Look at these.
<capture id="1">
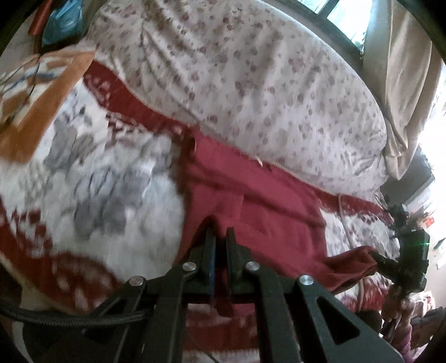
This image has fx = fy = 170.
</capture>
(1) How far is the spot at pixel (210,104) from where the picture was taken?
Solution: Around 46.0cm
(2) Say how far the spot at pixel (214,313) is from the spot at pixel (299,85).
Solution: Around 65.1cm
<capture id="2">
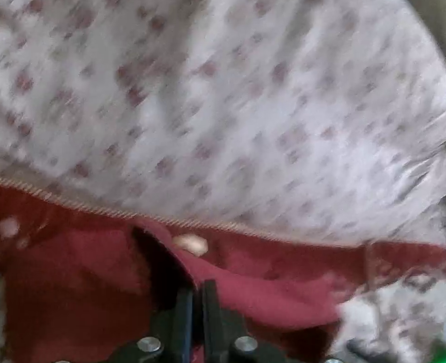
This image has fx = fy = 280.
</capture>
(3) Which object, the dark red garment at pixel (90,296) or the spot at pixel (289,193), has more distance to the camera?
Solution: The spot at pixel (289,193)
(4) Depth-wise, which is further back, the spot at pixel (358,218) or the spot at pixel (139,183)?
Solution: The spot at pixel (358,218)
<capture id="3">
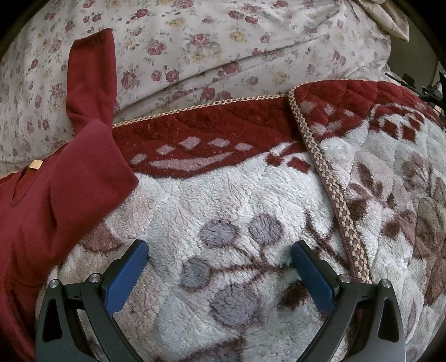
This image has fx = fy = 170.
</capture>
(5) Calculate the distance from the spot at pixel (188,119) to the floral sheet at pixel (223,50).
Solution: Around 11.9cm
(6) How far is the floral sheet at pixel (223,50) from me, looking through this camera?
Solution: Around 18.4cm
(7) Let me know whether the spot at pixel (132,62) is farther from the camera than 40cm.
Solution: No
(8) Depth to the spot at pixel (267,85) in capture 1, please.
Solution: Around 45.6cm
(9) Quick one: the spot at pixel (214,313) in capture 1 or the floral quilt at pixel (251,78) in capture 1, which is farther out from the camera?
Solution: The floral quilt at pixel (251,78) in capture 1
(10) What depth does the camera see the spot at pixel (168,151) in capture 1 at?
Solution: Around 34.3cm
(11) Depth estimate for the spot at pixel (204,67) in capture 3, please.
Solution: Around 19.3cm
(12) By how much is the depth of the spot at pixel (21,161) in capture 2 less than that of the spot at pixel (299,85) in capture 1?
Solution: 16.3cm
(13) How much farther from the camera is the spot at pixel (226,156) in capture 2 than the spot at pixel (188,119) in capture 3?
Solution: 19.2cm
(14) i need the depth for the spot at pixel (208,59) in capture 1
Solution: Around 42.6cm
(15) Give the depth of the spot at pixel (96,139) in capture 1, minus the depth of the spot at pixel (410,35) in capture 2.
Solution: -14.6cm
